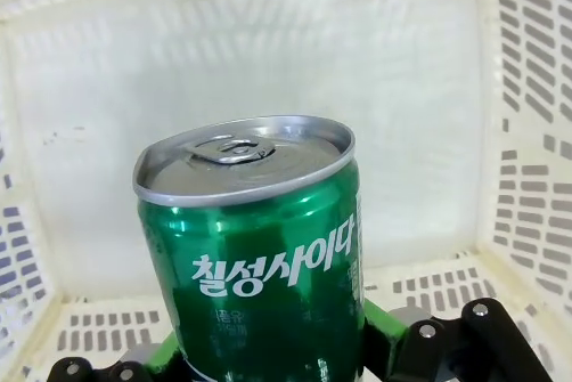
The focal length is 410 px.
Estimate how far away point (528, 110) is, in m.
0.229
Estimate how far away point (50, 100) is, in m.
0.278
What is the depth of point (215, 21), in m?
0.264
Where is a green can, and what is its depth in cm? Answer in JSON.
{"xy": [247, 208], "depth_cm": 8.3}
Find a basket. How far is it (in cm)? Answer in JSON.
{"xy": [63, 31], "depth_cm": 26.3}
